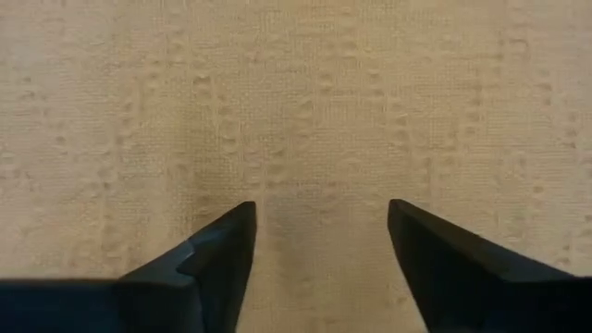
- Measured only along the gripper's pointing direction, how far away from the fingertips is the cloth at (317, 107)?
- about 2.2 cm
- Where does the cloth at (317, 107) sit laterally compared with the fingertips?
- left 0.2 cm
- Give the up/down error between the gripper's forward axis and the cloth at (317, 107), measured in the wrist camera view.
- up 3.6 cm
